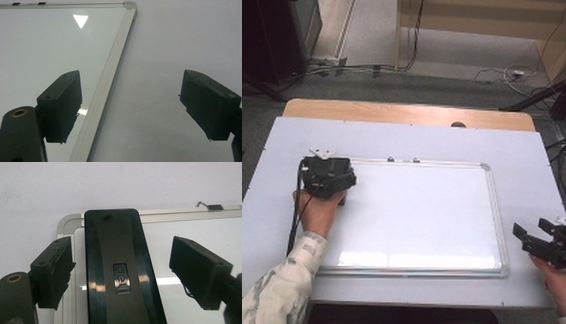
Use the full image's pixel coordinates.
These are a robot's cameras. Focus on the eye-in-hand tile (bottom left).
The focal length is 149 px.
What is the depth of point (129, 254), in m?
0.113
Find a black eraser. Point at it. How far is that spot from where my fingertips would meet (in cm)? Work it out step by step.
Where the fingertips would meet: pixel (119, 246), depth ≈ 11.2 cm
Black eraser: pixel (117, 272), depth ≈ 10.6 cm
Ahead = object depth - fingertip depth = 10.6 - 11.2 = -0.6 cm
Right of the fingertips ≈ -0.2 cm
Down from the fingertips ≈ 1.8 cm
Distance = sqrt(ahead^2 + right^2 + down^2) = sqrt((-0.6)^2 + (-0.2)^2 + 1.8^2) = 1.9 cm
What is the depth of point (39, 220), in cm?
17.2
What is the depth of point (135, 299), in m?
0.097
